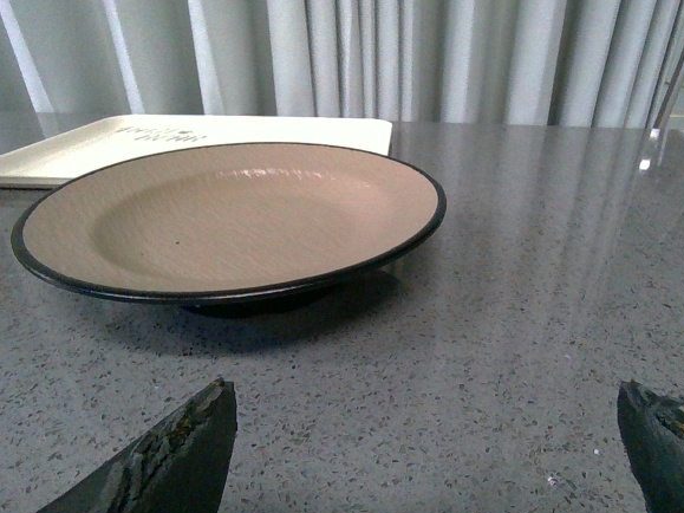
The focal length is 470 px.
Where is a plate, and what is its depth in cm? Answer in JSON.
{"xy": [234, 221], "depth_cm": 31.0}
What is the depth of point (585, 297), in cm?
27.1
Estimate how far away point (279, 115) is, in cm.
70.6
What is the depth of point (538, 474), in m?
0.165
